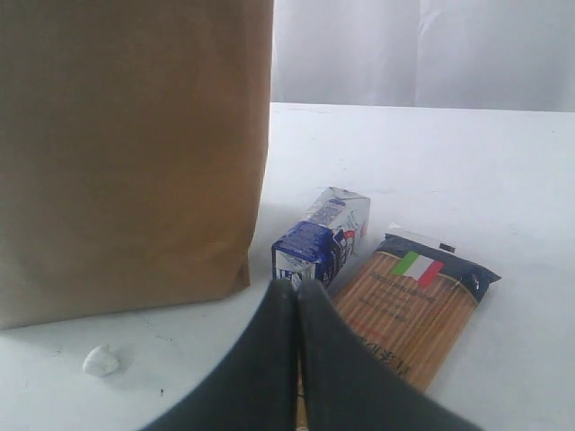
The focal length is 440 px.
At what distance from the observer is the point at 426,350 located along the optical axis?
0.941ft

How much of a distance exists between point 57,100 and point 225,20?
105 millimetres

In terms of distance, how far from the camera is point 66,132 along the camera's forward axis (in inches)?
10.40

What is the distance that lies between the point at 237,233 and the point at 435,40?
1.689 ft

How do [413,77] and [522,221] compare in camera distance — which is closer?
[522,221]

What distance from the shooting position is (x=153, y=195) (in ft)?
0.975

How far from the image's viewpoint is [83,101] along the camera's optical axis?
0.255 meters

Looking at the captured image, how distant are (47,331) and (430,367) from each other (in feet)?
0.943

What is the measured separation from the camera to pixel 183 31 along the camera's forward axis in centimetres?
24.4

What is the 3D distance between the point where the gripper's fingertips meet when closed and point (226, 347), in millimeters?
223

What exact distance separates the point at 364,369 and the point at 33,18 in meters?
0.242

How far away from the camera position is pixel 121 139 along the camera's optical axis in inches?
10.69

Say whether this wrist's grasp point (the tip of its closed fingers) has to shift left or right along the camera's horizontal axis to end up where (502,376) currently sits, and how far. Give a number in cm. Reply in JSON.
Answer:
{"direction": "right", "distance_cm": 13.9}

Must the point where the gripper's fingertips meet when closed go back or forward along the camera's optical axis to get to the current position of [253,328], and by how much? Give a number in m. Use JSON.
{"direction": "back", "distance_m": 0.030}

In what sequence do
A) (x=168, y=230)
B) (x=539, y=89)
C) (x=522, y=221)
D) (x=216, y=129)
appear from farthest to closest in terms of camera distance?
1. (x=539, y=89)
2. (x=522, y=221)
3. (x=168, y=230)
4. (x=216, y=129)

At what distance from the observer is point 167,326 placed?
1.138ft

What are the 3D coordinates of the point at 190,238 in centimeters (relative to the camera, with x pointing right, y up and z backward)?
(-7.0, -3.1, -32.4)

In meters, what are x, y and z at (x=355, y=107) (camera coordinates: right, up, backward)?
(0.109, 0.141, -0.698)

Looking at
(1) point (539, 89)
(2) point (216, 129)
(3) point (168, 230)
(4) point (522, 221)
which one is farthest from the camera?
(1) point (539, 89)

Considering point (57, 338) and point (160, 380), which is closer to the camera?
point (160, 380)

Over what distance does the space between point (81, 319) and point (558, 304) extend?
37.1cm

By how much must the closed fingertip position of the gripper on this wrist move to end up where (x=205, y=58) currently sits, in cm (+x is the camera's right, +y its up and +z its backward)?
(-4.8, 11.3, -13.4)

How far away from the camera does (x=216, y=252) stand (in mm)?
339

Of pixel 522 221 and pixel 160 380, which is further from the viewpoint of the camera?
pixel 522 221

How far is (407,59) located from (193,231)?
0.532m

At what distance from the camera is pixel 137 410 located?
0.288 meters

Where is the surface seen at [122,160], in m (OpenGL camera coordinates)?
(-0.103, 0.023, -0.279)
